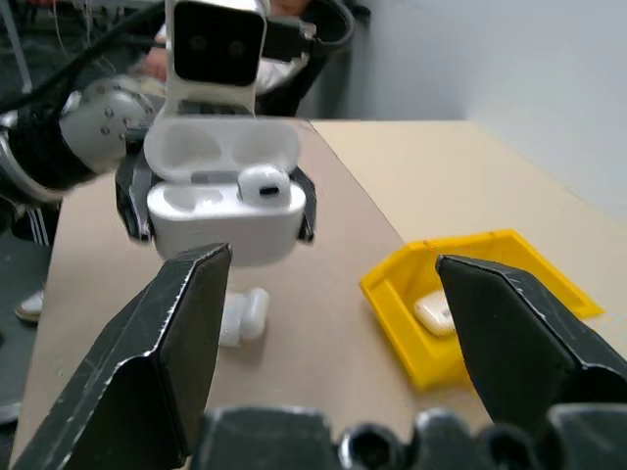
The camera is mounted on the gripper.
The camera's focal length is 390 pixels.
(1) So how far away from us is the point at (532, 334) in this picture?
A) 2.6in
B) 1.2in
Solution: A) 2.6in
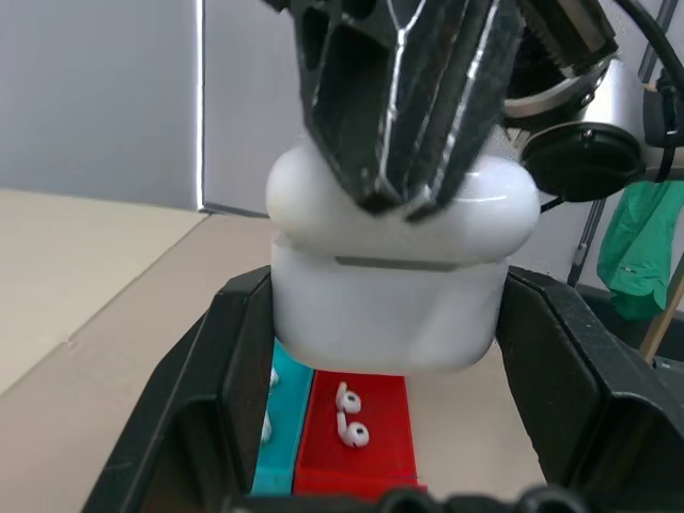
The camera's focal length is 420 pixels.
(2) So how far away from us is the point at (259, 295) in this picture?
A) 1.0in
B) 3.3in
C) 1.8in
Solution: B) 3.3in
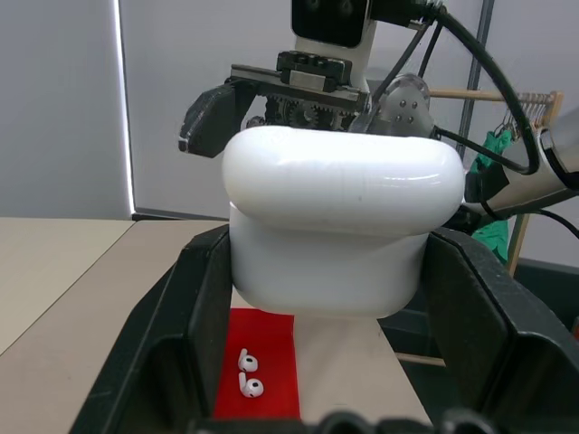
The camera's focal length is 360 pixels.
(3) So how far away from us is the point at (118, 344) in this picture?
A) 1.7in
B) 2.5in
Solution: B) 2.5in
